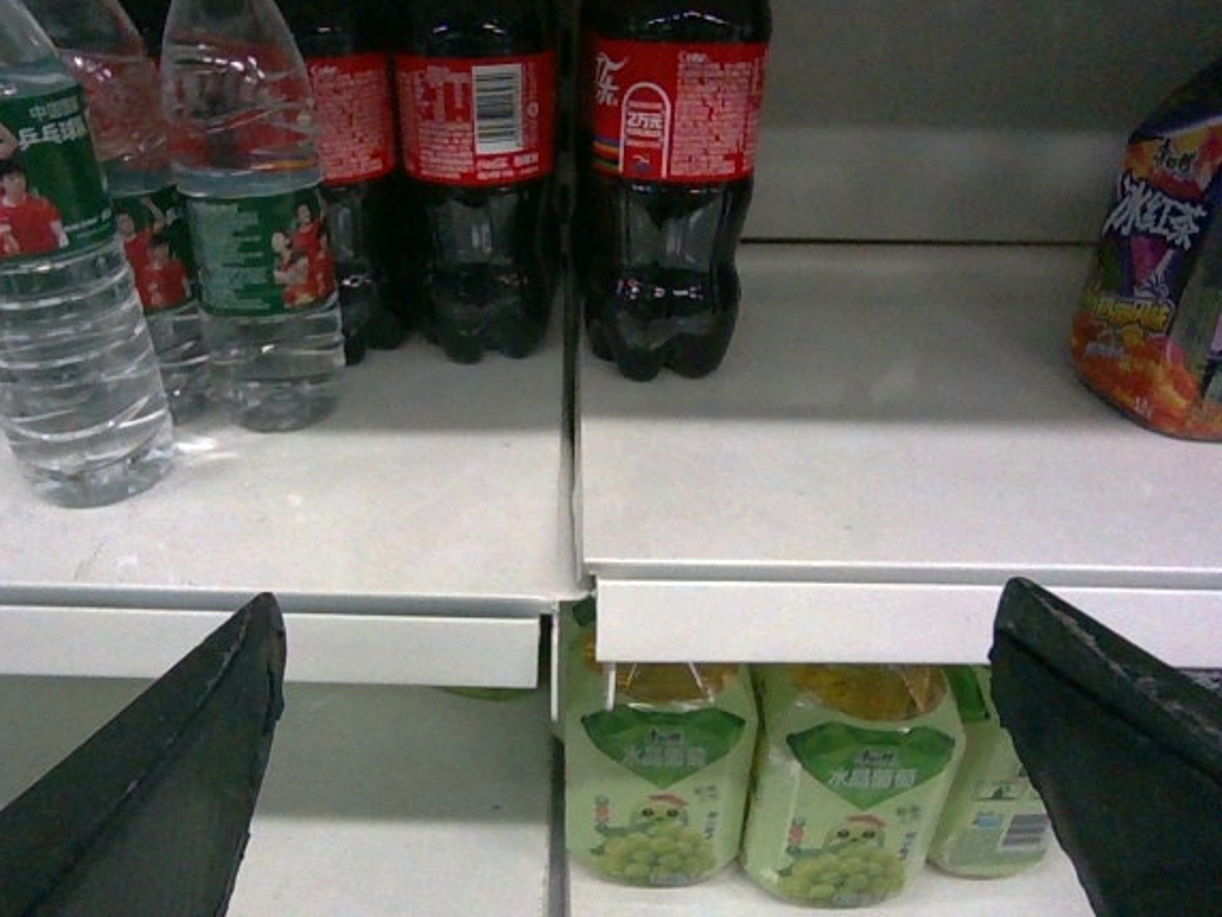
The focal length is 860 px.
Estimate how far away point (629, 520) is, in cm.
33.8
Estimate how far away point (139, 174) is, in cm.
35.9
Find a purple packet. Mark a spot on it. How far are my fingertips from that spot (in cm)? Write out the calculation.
Where the fingertips would meet: at (629, 617), depth ≈ 10.1 cm
Purple packet: at (1158, 255), depth ≈ 37.6 cm
Ahead = object depth − fingertip depth = 37.6 − 10.1 = 27.5 cm
Right of the fingertips ≈ 26.0 cm
Down from the fingertips ≈ -9.8 cm
Straight-line distance = √(ahead² + right² + down²) = √(27.5² + 26.0² + (-9.8)²) = 39.1 cm
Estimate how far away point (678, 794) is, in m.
0.426
